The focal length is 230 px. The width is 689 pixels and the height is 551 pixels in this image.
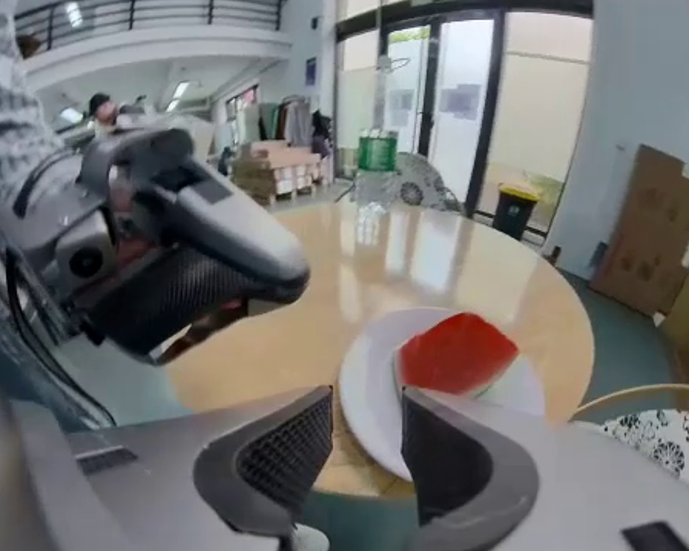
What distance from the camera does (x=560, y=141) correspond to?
1.489 metres

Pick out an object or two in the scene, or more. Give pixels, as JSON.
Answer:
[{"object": "watermelon", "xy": [458, 355]}]

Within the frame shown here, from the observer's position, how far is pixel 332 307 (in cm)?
22.6

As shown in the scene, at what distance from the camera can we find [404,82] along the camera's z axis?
239.3 centimetres

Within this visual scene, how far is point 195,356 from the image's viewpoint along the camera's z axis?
0.171m

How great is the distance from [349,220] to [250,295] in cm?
36.4

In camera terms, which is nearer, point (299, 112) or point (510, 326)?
point (510, 326)

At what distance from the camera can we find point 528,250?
34.3 cm

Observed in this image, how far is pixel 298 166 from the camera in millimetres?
2991

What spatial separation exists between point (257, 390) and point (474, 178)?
2.894 metres

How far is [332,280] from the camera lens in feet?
0.875

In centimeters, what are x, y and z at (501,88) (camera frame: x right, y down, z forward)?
(156.6, -195.0, 168.8)

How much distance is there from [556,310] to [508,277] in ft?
0.258

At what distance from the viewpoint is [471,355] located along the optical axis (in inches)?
4.72

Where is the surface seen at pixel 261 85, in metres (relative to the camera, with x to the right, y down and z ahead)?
(-1.840, -4.041, 4.050)

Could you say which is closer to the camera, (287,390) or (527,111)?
(287,390)

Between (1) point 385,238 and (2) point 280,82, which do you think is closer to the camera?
(1) point 385,238

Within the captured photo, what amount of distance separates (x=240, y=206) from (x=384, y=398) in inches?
5.72
